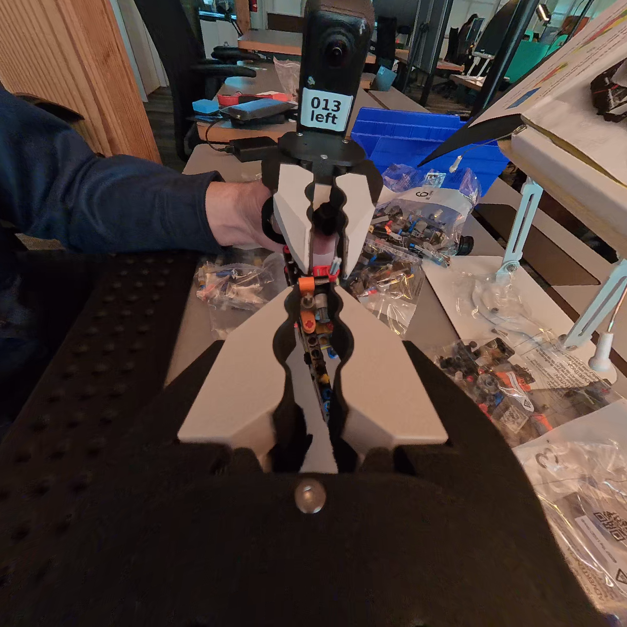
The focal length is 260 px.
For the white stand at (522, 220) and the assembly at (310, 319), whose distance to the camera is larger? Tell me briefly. The white stand, it's more distant.
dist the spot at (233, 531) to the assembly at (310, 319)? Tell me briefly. Close to 10.5cm.
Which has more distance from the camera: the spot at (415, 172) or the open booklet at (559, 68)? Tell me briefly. The spot at (415, 172) is the more distant one.
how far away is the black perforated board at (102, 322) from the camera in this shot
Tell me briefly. 26.5cm from the camera.
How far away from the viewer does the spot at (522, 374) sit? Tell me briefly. Approximately 27.3cm.
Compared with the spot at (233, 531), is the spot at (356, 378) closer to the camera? No
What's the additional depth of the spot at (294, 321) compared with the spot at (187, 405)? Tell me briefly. By about 5.6cm.
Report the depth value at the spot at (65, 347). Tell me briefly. Estimated at 24.4cm.
